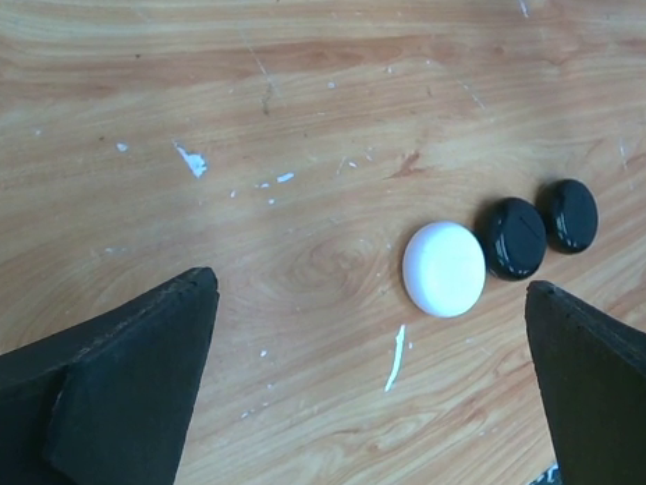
(1) Depth order question: does the surface at column 53, row 17 come after the surface at column 525, row 361 going away from the camera?
Solution: No.
(2) Compared with the surface at column 521, row 264, is the surface at column 29, row 247 farther from the camera?
Solution: No.
(3) Is the surface at column 550, row 36 farther from the camera than the surface at column 125, row 39?
Solution: Yes.
(4) Give an estimate of the distance between the surface at column 525, row 361 and the surface at column 29, row 247. (Unit: inches) Answer in a sentence.
Solution: The distance from the surface at column 525, row 361 to the surface at column 29, row 247 is 10.6 inches.
(5) Range to the surface at column 190, row 484, in inches? Answer in a sentence.
Solution: Measured from the camera, the surface at column 190, row 484 is 8.7 inches away.
(6) Length of the straight line joining the surface at column 125, row 39 and the surface at column 550, row 36, in inches? Answer in a sentence.
Solution: Taking depth into account, the surface at column 125, row 39 and the surface at column 550, row 36 are 11.1 inches apart.
